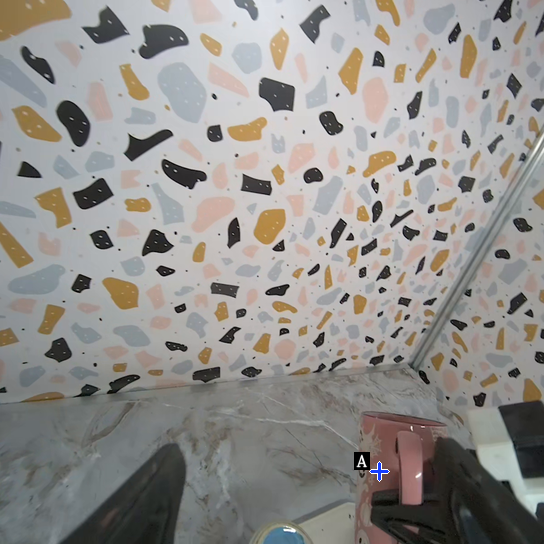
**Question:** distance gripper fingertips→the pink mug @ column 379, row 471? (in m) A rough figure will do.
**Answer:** 0.22 meters

